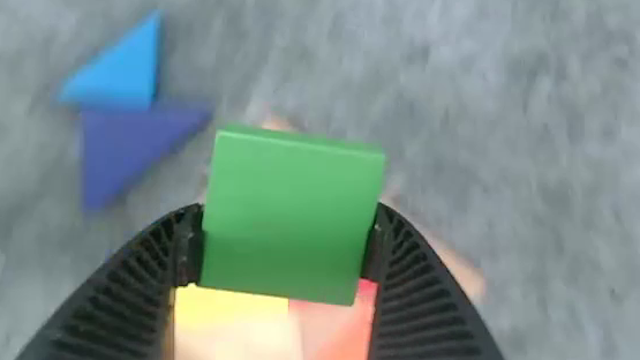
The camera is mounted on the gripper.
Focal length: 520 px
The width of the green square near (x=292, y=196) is 3.7 cm.
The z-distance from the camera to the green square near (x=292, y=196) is 11.7 cm.
